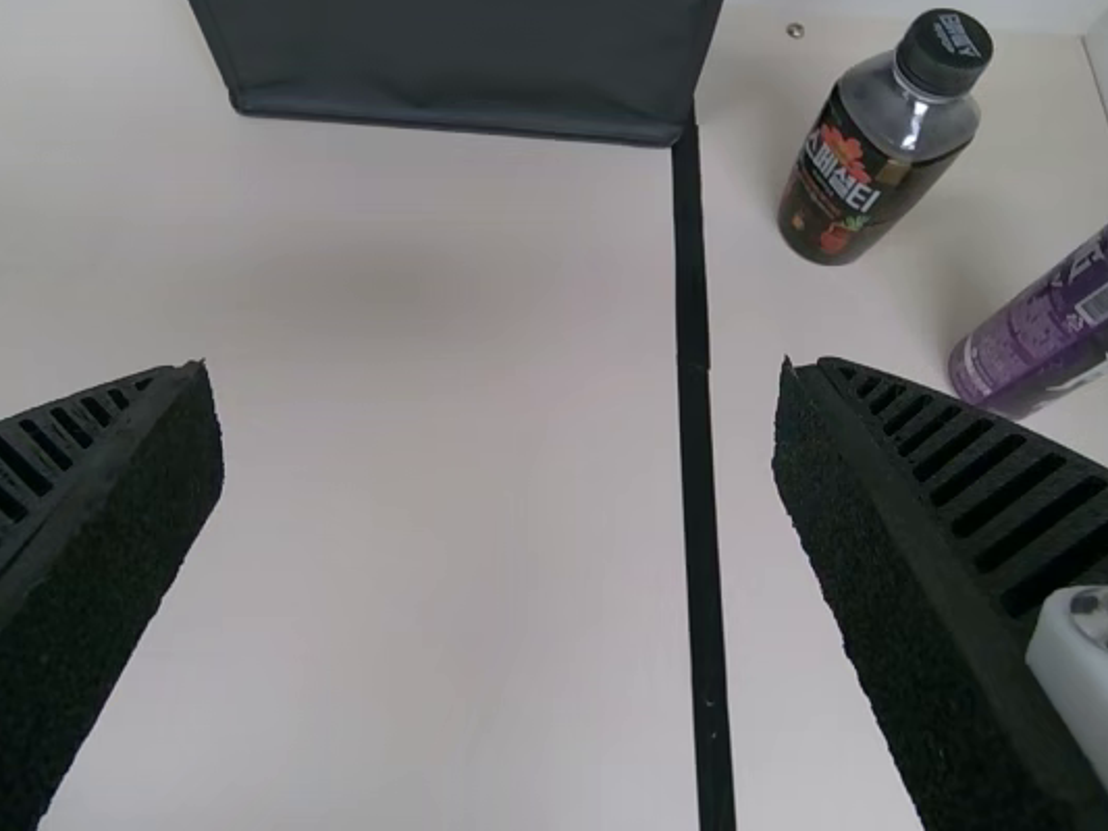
> What's the physical length of the bottle seen at 894,123? No need to be exact.
Around 16 centimetres long.
> From this photo, how wide is the bottle seen at 894,123? No need to be exact.
That'd be about 7 centimetres.
> I need to know which is nearer the camera, the bottle seen at 894,123 or the black strip seen at 691,279.
The bottle is in front.
